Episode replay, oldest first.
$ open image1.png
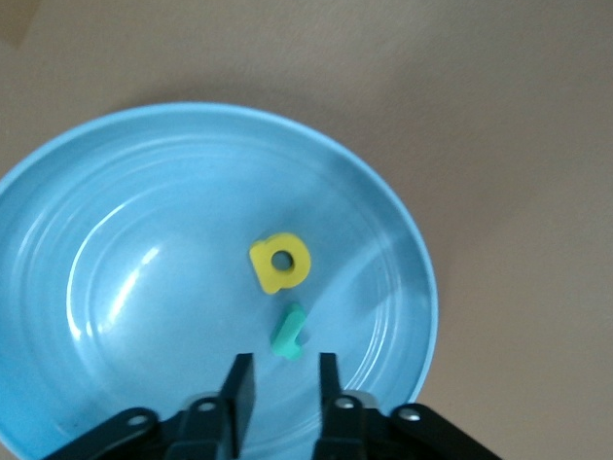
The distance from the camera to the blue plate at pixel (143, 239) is 164 millimetres.
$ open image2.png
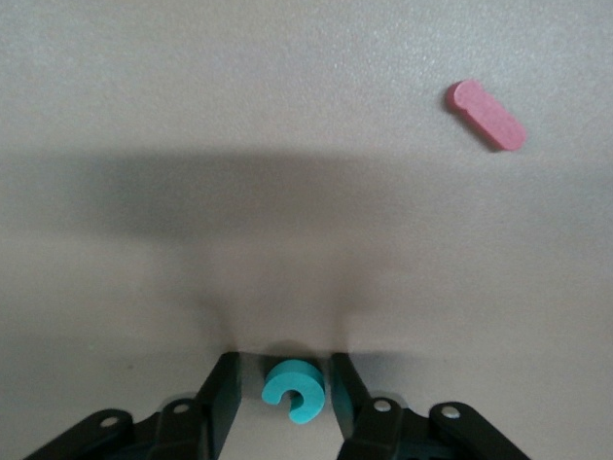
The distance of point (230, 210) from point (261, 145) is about 26 millimetres.
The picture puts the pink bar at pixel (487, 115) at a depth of 119 millimetres.
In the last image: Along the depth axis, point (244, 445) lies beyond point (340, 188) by 32 millimetres.
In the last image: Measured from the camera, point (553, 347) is 146 millimetres away.
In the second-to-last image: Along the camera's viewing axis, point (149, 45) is 147 millimetres out.
